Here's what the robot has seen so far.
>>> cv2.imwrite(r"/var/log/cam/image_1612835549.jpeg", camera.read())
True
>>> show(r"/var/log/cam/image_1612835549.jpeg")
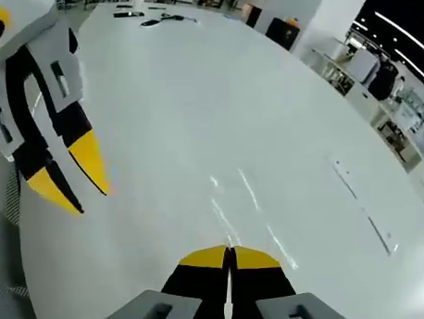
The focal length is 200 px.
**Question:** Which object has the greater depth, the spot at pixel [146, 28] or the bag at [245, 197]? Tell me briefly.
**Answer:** I'd go with the spot at pixel [146, 28].

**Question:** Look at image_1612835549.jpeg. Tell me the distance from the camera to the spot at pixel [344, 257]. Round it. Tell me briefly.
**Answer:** It's roughly 25 cm from the lens.

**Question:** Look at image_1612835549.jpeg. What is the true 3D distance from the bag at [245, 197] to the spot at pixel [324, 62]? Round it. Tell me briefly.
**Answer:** It's about 291 cm.

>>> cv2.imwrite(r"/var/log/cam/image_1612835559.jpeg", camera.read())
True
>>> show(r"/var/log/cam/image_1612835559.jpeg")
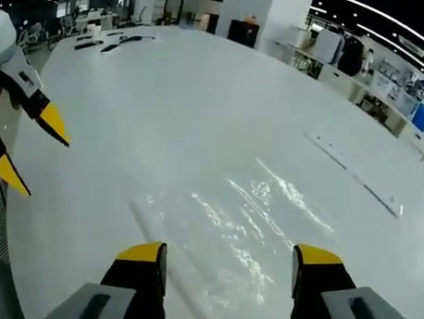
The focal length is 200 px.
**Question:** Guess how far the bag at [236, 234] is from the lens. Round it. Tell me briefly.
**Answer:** 22 cm from the camera.

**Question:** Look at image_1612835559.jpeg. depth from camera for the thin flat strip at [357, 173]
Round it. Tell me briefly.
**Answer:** About 36 cm from the camera.

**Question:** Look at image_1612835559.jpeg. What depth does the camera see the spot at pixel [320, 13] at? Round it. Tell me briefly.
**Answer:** Estimated at 416 cm.

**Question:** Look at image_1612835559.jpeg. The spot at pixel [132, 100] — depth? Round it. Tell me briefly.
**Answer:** I'd say 40 cm.

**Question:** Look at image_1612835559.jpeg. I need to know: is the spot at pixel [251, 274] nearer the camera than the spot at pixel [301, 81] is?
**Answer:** yes

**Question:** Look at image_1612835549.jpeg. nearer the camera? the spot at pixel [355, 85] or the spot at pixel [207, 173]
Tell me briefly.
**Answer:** The spot at pixel [207, 173] is closer to the camera.

